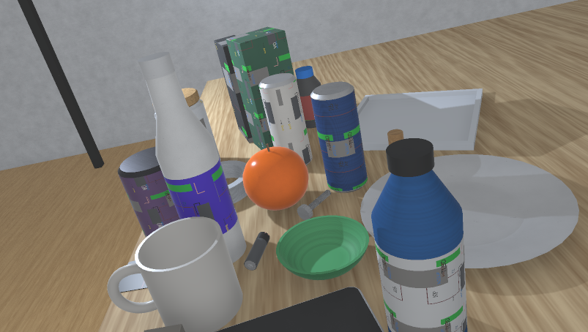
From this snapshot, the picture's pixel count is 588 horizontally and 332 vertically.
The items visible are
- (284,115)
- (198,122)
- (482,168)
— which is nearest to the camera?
(198,122)

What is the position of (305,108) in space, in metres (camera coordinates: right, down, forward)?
(0.020, -0.099, 0.781)

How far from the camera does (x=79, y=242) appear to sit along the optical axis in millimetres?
2180

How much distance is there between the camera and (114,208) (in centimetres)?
242.7

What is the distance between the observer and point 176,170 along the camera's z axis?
44.2 centimetres

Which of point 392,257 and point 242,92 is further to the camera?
point 242,92

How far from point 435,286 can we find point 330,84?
311 mm

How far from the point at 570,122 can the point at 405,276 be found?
46.0cm

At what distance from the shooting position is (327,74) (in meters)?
1.07

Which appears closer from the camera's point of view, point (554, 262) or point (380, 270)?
point (380, 270)

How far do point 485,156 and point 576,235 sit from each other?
0.15m

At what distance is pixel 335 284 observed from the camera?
17.27 inches

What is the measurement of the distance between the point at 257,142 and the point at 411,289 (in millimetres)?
487

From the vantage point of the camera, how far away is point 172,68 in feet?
1.39

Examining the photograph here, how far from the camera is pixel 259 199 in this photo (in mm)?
546

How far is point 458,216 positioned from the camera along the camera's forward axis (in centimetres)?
30.0

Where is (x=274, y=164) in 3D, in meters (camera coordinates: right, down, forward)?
(-0.023, -0.001, 0.537)
